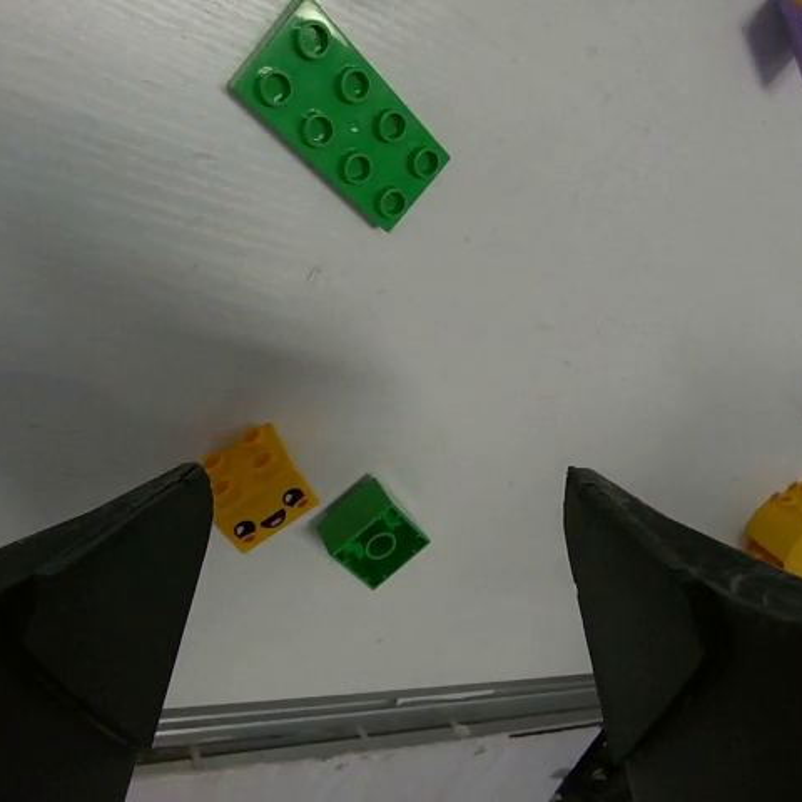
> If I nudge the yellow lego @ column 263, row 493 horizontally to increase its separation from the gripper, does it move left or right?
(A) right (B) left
B
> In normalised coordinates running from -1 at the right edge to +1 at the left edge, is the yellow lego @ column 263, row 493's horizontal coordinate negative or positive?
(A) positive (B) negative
A
